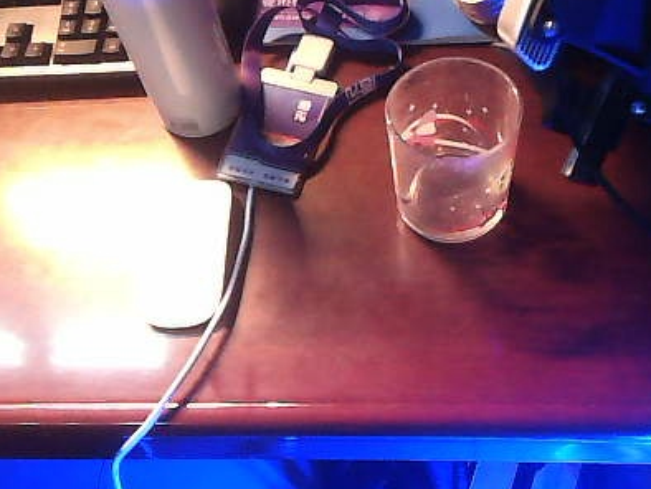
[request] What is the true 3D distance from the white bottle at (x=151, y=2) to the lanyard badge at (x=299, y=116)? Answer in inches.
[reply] Looks like 5.3 in.
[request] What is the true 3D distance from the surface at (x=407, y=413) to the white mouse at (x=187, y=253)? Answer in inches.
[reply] Looks like 7.1 in.
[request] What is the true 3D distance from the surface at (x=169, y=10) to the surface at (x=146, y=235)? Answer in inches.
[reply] Looks like 5.9 in.
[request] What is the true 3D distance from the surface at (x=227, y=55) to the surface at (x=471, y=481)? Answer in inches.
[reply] Looks like 33.1 in.
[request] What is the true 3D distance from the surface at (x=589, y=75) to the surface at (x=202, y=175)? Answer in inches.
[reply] Looks like 10.8 in.
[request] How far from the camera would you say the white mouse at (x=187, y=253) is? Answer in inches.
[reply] 19.8 in from the camera.
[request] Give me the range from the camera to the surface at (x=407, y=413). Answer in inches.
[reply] The camera is 17.1 in from the surface at (x=407, y=413).
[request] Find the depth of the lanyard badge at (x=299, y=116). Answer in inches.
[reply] That's 21.8 in.
